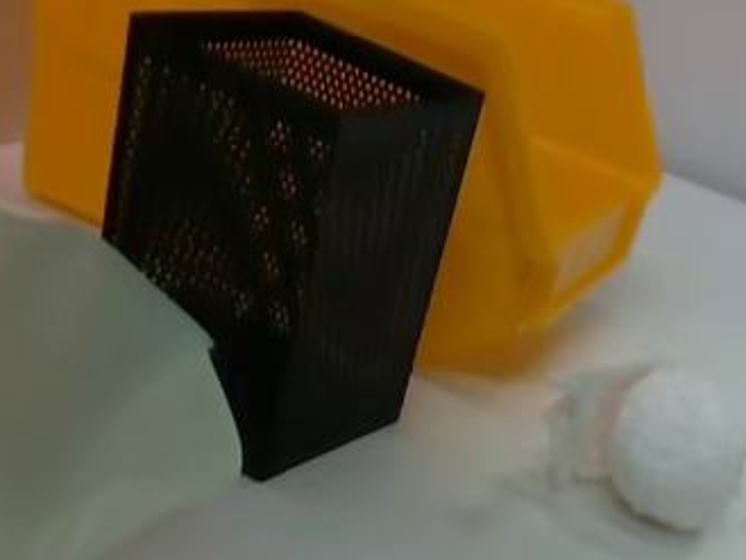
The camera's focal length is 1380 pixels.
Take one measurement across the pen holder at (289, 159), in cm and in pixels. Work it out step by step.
Real size ≈ 9.6 cm
Opposite edges: (108, 201), (430, 285)
Size in pixels = √((430 - 108)² + (285 - 201)²) = 333 px
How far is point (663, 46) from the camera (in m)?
0.840
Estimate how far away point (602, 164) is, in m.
0.565
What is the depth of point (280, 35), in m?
0.421
